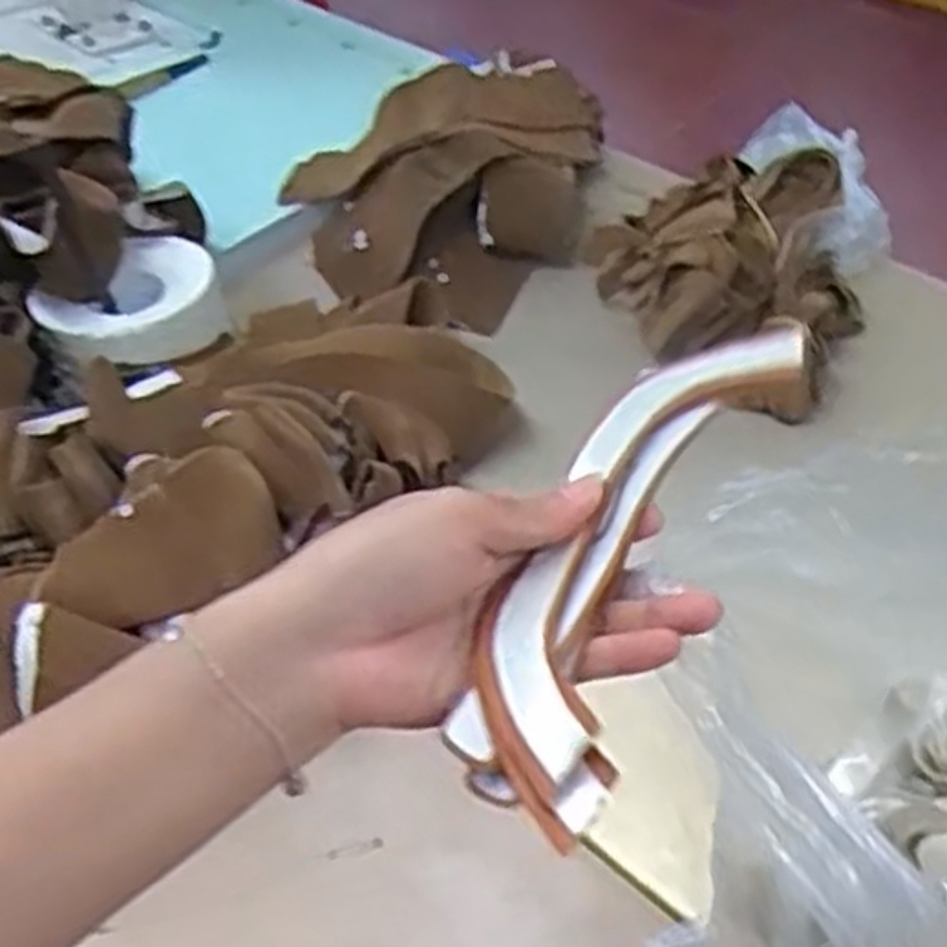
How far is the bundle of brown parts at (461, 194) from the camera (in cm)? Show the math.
Opposite edges: (279, 192), (585, 192)
Real span: about 26.9 cm
Span in the image = 585 - 279 = 306 px
Focal length: about 1210 px
Depth = focal length * real span / span in the image = 1210 * 26.9 / 306 = 106.4 cm
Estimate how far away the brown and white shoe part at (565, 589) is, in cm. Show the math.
Opposite edges: (800, 322), (550, 843)
Real span: about 19.9 cm
Span in the image = sqrt((800 - 550)^2 + (843 - 322)^2) = 578 px
Depth = focal length * real span / span in the image = 1210 * 19.9 / 578 = 41.7 cm
